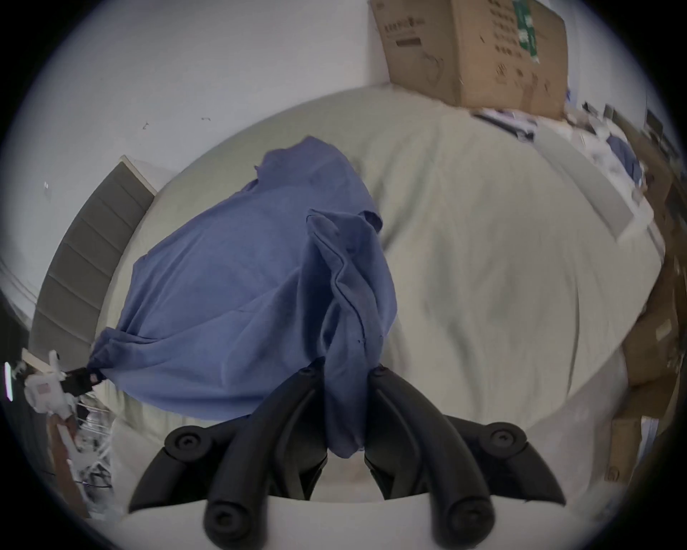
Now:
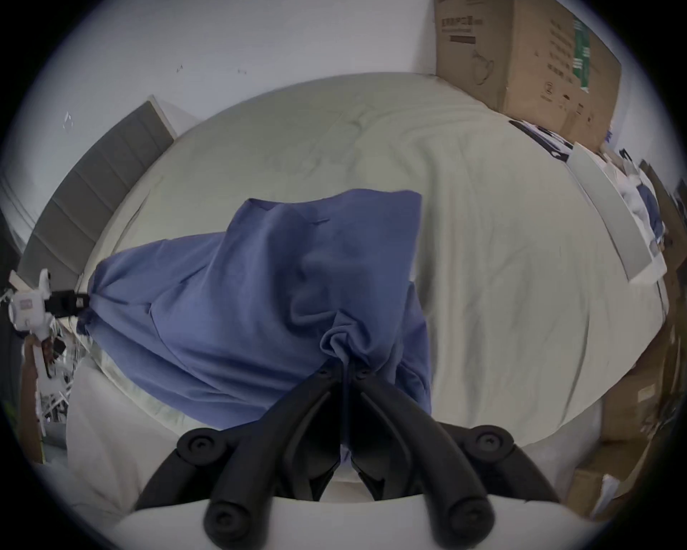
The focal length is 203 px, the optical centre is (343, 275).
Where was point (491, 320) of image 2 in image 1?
[481, 320]
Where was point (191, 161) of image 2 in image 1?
[176, 214]
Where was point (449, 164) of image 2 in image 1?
[419, 174]
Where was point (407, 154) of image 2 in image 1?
[377, 173]
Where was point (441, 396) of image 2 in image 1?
[447, 397]
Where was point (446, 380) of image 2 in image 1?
[448, 382]
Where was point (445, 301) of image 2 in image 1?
[435, 313]
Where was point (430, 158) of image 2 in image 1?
[399, 172]
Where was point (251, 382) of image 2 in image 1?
hidden
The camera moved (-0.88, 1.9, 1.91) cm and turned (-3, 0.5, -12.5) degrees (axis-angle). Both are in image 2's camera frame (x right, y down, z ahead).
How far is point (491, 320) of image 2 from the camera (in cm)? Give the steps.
Same point in image 1: (481, 320)
Lens distortion: too large to triangulate
Estimated depth ≈ 12.3 cm
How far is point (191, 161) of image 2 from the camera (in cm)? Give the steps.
Same point in image 1: (176, 214)
Lens distortion: too large to triangulate
Estimated depth ≈ 37.9 cm
